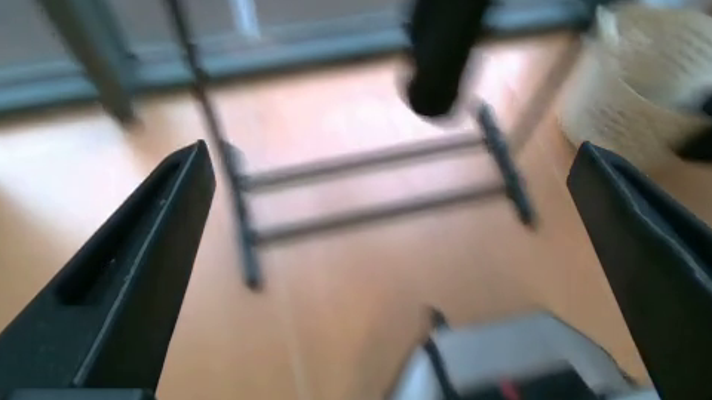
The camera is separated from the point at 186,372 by 1.1 metres.
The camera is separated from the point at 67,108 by 1.4 metres.
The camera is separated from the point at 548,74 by 1.6 metres.
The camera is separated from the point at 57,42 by 1.3 metres.
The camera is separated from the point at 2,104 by 1.3 metres.
